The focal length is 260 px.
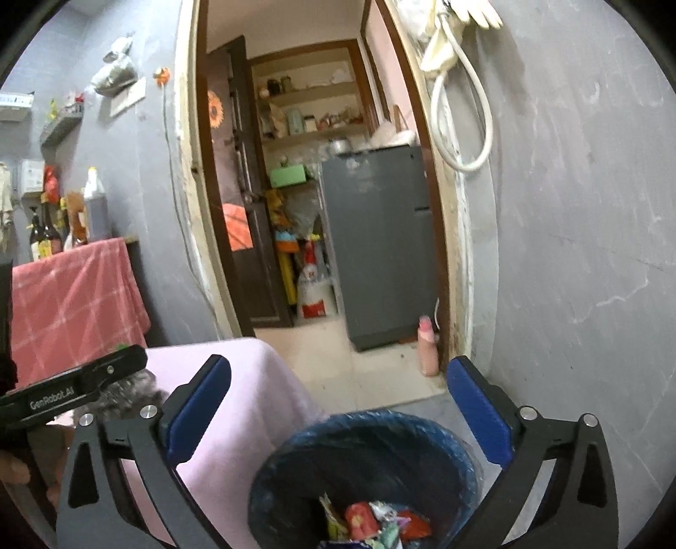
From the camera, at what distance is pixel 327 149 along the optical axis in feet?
5.664

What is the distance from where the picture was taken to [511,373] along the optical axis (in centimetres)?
60.8

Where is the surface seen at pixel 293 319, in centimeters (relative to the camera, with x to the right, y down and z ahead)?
(-27.1, 24.4, 165.8)

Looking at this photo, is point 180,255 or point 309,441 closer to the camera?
point 309,441

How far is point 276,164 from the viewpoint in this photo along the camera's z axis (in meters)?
1.703

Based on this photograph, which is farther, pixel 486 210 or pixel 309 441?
pixel 486 210

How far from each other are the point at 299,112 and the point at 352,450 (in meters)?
2.067

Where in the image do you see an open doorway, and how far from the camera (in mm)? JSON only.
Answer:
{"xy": [321, 178], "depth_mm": 937}

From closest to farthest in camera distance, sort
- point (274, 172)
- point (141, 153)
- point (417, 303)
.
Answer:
point (141, 153) → point (417, 303) → point (274, 172)

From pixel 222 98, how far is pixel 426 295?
160.2cm

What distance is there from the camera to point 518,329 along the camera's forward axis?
0.571 m

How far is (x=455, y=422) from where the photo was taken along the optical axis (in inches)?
25.94

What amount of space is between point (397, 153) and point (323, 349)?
959 mm

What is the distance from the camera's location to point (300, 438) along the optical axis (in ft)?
1.042

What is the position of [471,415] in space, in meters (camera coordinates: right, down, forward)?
(0.052, 0.051, 0.080)

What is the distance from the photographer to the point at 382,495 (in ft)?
1.164

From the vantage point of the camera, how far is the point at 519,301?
1.839ft

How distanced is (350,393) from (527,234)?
78.9 cm
